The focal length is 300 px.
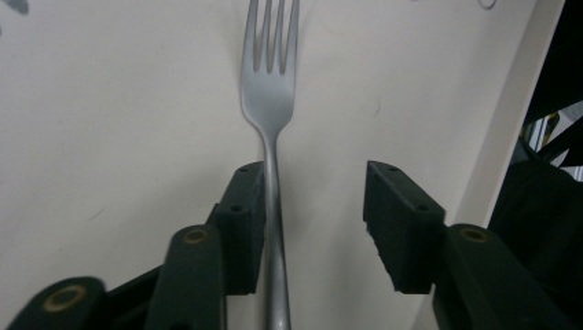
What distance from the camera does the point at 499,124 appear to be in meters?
0.16

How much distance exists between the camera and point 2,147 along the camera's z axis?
10.2 centimetres

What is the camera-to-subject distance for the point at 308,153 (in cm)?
13.5

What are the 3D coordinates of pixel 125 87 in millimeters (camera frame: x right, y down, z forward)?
(-65, -31, 117)

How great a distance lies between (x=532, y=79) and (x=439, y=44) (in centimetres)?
5.6

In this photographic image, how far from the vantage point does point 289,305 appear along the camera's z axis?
12.2 cm

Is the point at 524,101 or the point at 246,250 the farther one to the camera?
the point at 524,101

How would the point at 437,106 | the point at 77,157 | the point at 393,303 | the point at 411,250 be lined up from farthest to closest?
1. the point at 437,106
2. the point at 393,303
3. the point at 77,157
4. the point at 411,250

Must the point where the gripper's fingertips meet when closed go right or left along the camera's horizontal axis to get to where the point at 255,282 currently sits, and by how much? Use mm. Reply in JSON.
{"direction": "left", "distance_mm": 19}

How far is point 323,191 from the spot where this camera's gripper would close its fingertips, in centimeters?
2.2

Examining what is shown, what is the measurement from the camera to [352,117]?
0.473ft

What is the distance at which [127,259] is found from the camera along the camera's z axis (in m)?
0.11

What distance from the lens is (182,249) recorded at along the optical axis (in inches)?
2.49

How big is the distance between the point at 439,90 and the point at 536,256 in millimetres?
123

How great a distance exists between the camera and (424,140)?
154 mm

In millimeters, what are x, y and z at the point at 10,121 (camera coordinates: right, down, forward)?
(-99, -15, 104)

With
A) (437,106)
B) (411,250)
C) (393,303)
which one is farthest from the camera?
(437,106)

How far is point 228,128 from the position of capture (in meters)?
0.13

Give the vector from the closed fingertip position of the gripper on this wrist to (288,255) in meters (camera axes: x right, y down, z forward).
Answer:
(-0.011, 0.030, 0.012)

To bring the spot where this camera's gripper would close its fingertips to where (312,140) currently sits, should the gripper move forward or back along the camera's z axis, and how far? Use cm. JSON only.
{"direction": "forward", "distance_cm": 2.3}

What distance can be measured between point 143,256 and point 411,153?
12.9cm

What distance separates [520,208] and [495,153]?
0.08 metres

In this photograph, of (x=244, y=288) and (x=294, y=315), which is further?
(x=294, y=315)

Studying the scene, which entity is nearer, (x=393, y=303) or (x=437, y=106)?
(x=393, y=303)

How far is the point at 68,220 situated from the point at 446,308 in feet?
0.40

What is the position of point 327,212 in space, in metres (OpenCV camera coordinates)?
(0.016, 0.021, 0.133)

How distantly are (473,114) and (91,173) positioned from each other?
0.19 m
